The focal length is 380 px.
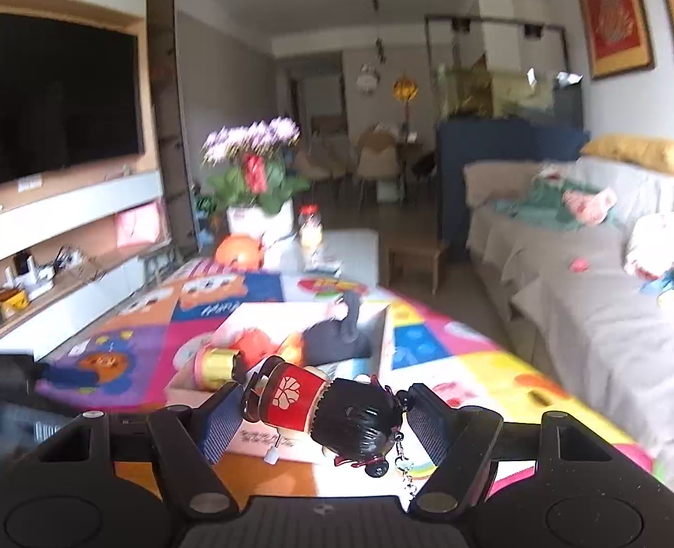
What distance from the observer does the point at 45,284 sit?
1.694 metres

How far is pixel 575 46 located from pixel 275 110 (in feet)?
13.941

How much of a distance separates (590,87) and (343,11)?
3.589 metres

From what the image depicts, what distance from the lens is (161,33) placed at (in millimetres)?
2414

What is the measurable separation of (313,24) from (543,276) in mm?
5132

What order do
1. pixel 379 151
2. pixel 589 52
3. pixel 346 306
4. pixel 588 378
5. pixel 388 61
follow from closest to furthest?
pixel 346 306 → pixel 588 378 → pixel 589 52 → pixel 379 151 → pixel 388 61

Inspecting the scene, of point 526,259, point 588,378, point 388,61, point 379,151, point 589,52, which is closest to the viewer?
point 588,378

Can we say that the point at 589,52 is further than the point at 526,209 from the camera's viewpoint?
Yes

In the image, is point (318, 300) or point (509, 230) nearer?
point (318, 300)

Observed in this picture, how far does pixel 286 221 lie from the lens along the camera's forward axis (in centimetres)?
143.3

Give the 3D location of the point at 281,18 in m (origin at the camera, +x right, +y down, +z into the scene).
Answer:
(-0.695, -3.413, 4.269)

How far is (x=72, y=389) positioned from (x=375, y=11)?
5269mm

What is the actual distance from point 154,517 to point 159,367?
1.609ft

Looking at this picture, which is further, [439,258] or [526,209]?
[439,258]

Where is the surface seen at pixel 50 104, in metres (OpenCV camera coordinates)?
(-1.594, -0.991, 1.566)

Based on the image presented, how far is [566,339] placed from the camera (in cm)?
74.9

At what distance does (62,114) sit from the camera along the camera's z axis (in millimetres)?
1673

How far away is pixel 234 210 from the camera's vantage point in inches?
56.06

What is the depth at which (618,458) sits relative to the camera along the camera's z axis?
5.9cm

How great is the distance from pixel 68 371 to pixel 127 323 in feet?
0.470

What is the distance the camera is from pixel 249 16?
402.7cm

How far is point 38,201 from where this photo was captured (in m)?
1.529

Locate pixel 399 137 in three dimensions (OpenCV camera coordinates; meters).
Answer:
(0.693, -1.513, 4.039)
